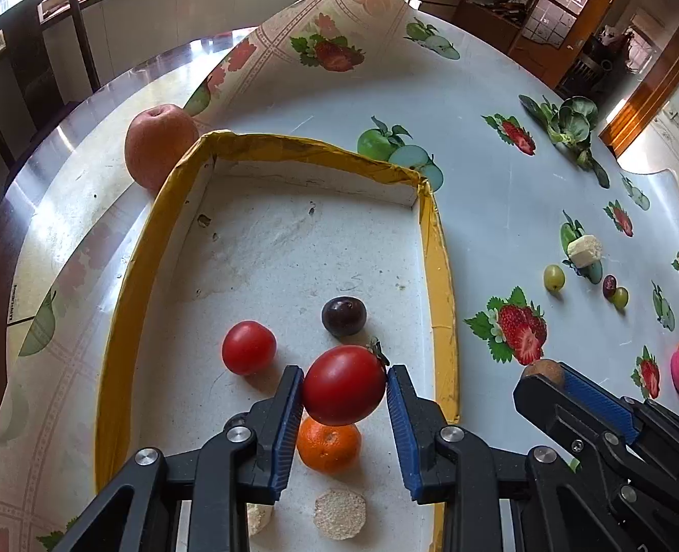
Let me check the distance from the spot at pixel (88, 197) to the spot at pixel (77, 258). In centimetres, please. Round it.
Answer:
13
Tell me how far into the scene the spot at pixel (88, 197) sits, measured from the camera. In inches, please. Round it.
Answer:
10
